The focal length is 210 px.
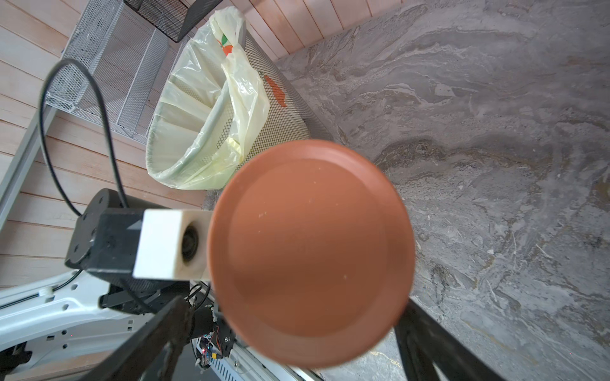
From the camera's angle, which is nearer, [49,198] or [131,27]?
[49,198]

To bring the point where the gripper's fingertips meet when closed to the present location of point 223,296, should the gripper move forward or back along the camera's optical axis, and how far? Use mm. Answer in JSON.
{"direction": "back", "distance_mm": 19}

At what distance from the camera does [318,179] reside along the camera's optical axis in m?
0.080

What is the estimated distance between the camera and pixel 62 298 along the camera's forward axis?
9.24 inches

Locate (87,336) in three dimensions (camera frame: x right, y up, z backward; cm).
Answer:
(-32.3, -21.9, -33.5)

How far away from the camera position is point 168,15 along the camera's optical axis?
0.601m

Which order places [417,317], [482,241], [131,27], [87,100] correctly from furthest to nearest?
[131,27] → [87,100] → [482,241] → [417,317]

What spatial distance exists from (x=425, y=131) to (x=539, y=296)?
0.797 ft

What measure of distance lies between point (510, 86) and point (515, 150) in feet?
0.306

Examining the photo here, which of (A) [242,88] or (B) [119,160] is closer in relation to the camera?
(A) [242,88]

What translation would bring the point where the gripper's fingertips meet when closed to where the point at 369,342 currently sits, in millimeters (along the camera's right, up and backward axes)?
(24, 4, 27)

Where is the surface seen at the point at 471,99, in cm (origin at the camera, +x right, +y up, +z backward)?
(28.0, 12.9, -33.2)

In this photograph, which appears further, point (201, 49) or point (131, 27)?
point (131, 27)

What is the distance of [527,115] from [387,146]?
0.180 metres

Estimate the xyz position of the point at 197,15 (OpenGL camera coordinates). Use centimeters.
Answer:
(-23.1, 39.2, -51.7)

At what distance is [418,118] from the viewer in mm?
375

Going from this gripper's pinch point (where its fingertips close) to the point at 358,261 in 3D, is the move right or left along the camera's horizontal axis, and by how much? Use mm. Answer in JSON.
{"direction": "right", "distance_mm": 22}

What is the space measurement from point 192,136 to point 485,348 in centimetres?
54.6

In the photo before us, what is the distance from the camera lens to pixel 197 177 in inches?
11.35

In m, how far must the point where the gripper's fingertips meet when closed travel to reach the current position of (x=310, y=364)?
0.027

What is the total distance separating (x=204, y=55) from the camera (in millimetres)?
398

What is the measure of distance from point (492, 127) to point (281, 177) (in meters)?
0.378

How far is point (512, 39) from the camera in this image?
32.0cm

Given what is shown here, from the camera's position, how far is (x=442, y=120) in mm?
351

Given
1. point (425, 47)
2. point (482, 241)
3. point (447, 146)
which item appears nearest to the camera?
point (482, 241)

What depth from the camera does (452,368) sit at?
62 mm

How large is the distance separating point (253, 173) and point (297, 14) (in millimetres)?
670
